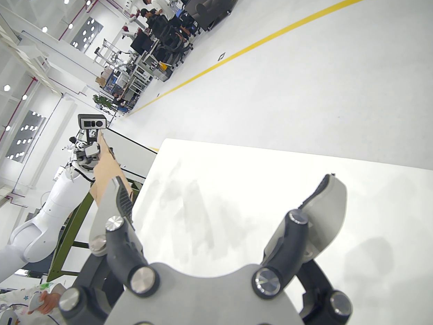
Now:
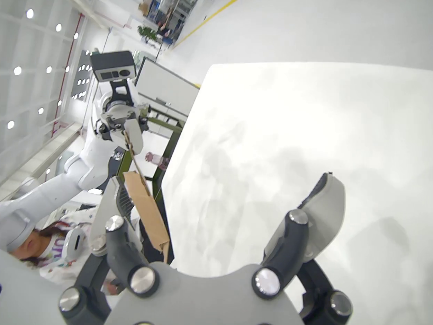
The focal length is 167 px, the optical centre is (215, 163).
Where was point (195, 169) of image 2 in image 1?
[154, 227]
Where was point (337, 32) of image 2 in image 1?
[259, 112]
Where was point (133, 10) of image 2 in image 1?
[90, 81]
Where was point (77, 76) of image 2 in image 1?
[18, 135]
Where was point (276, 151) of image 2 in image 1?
[218, 203]
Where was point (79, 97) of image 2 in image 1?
[15, 157]
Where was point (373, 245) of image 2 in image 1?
hidden
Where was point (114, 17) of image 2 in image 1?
[69, 84]
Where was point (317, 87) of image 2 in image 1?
[238, 160]
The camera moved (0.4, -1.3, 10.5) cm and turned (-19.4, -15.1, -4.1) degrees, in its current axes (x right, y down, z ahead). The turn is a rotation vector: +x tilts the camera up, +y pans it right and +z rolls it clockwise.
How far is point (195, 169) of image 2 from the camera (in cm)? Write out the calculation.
Match in image 1: (154, 227)
Lens distortion: small
Without the rotation = (154, 227) rotated by (19.4, 15.1, 4.1) degrees = (201, 163)
Disparity in x = 201 − 195 = 6 px, too small to triangulate
Estimated depth ≈ 55.1 cm
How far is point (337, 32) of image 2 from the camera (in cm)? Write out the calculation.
Match in image 1: (259, 112)
Lens distortion: too large to triangulate
Estimated depth ≈ 91.5 cm
